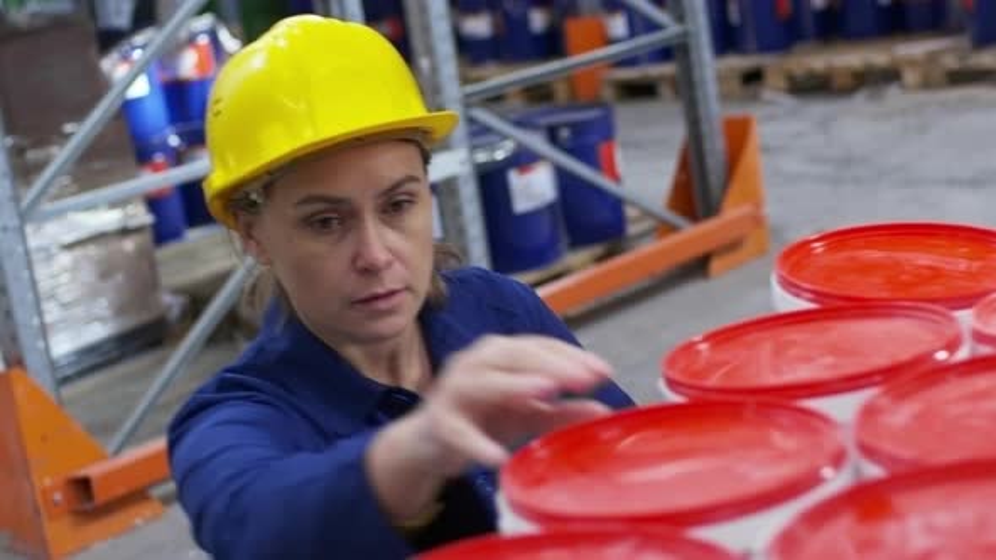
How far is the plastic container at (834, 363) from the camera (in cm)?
150.5
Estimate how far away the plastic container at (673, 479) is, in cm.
124.1
